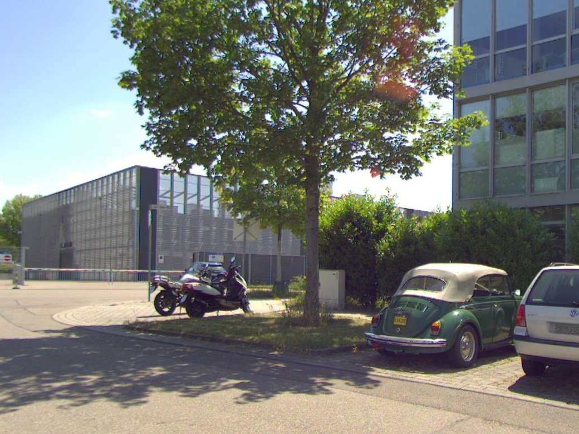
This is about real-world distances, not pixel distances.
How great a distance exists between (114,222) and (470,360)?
44.3 meters

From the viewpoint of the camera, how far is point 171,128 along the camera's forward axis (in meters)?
11.4

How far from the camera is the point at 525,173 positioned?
16.6 metres

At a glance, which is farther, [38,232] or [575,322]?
[38,232]

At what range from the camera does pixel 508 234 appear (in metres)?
12.7

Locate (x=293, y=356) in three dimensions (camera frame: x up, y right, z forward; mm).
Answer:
(-1970, 54, 7960)

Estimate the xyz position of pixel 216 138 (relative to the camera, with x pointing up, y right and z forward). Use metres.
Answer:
(1.53, -1.47, 11.66)

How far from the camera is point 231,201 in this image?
22692 millimetres

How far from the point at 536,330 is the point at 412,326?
180 cm

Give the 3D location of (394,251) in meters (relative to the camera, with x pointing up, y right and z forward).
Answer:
(-0.89, 2.86, 14.69)

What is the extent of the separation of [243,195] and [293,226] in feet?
8.50

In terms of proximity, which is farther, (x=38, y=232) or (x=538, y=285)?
(x=38, y=232)

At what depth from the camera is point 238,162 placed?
544 inches

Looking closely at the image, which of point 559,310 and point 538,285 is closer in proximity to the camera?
point 559,310

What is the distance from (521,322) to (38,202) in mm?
67486

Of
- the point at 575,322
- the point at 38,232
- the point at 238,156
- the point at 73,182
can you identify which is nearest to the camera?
the point at 575,322

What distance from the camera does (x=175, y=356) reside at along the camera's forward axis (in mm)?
7886

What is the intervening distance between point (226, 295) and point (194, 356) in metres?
5.85

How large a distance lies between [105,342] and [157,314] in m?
2.51

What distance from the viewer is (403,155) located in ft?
40.3

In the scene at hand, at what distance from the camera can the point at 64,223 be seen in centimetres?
5873

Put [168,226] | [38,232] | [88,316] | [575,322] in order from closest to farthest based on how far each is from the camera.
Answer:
1. [575,322]
2. [88,316]
3. [168,226]
4. [38,232]

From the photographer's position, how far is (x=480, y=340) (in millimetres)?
7919
